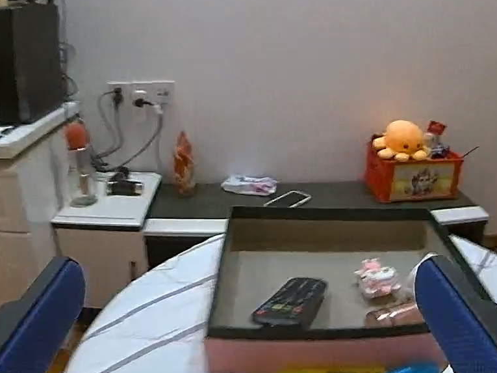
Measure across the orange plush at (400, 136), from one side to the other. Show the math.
Real span ~ 14.0 cm
Edges: (400, 120), (400, 161)
Span in the image = 161 - 120 = 41 px
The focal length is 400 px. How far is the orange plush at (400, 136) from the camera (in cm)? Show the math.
Depth = focal length * real span / span in the image = 400 * 14.0 / 41 = 136.6 cm
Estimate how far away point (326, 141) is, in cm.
149.2
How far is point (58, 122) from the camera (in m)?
1.211
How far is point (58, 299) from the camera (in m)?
0.089
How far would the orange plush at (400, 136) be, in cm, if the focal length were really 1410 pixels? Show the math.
Depth = focal length * real span / span in the image = 1410 * 14.0 / 41 = 481.5 cm
